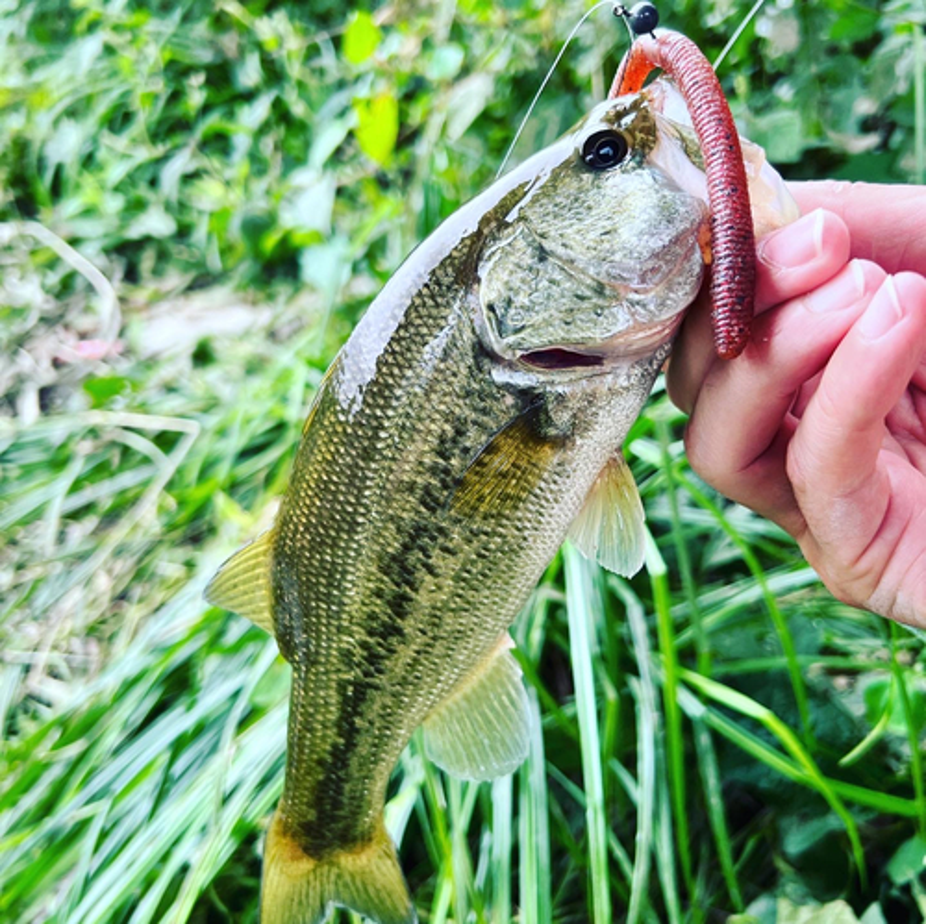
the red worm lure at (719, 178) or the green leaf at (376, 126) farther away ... the green leaf
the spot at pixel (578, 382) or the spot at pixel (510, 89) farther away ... the spot at pixel (510, 89)
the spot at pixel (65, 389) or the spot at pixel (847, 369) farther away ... the spot at pixel (65, 389)
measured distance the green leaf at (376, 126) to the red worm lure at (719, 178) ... 37.7 cm
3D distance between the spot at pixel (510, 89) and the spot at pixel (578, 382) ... 31.0 cm
